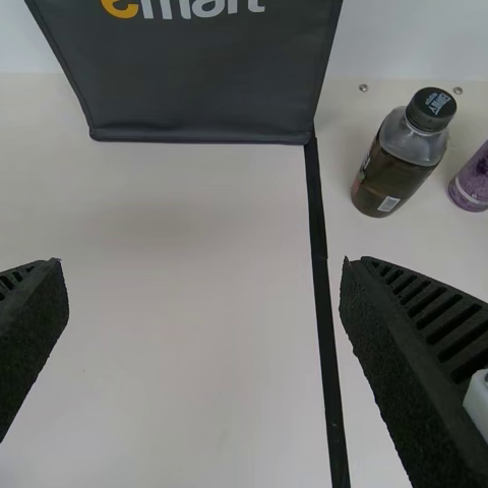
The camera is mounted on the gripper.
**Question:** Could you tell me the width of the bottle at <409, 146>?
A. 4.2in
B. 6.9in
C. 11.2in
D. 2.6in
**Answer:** D

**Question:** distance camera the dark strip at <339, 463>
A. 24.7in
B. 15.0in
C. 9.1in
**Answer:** B

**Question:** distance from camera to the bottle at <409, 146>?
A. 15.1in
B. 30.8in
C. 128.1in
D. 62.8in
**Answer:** A

